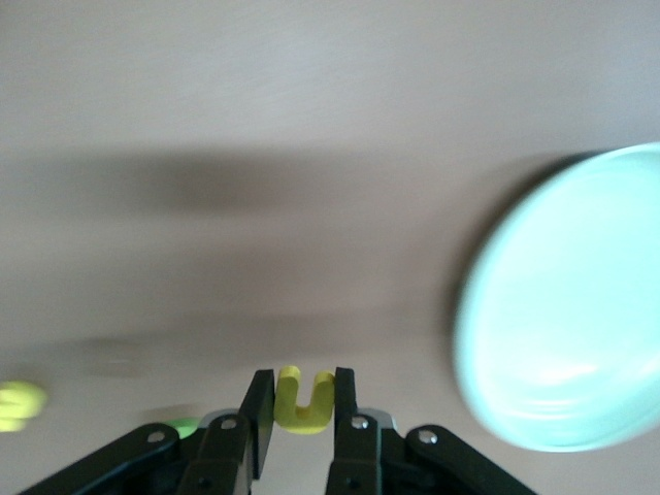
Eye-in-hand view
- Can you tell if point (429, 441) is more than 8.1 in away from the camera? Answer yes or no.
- No.
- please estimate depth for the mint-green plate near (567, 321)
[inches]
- Around 10.1 in.
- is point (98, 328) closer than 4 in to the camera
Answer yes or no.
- No.
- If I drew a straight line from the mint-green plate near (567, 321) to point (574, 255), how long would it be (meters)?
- Around 0.045 m.
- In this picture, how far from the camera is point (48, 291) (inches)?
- Around 7.8 in.
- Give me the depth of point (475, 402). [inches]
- Around 9.5 in.
